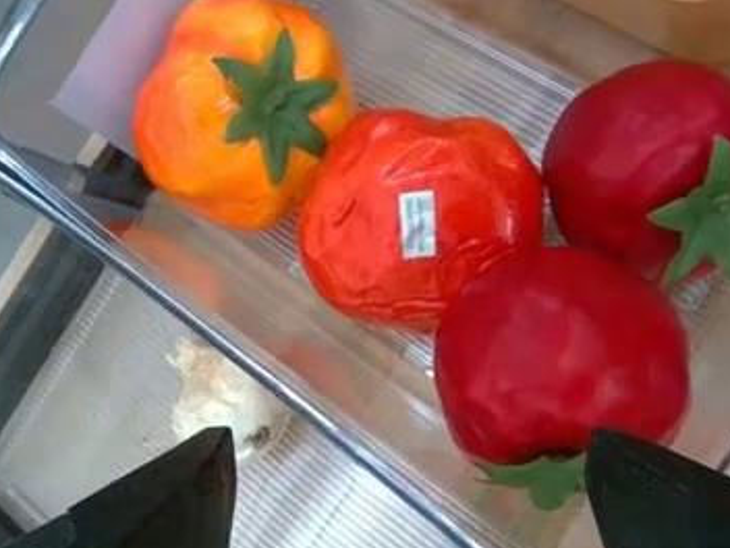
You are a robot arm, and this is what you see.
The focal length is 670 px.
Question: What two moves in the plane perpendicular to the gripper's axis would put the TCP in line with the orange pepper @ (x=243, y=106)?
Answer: left 1.8 inches, then up 2.1 inches

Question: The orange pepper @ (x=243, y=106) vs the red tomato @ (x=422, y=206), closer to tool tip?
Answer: red tomato

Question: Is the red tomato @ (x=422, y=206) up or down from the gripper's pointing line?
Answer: up

